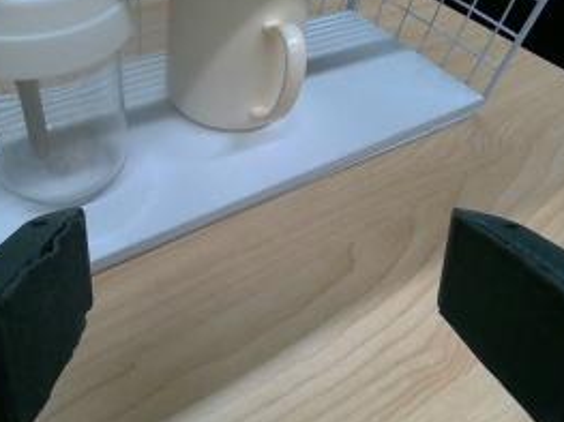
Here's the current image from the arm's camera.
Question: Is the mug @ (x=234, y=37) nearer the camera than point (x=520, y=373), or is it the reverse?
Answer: Point (x=520, y=373), it seems.

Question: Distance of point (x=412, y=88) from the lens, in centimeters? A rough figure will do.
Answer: Its depth is about 37 centimeters.

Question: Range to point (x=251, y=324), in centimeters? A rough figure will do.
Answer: Close to 23 centimeters.

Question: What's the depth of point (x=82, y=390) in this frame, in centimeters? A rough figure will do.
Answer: Around 19 centimeters.

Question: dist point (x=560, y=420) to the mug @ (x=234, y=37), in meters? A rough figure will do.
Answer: My estimate is 0.22 meters.

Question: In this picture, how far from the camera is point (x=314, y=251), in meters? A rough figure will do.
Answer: 0.27 meters.

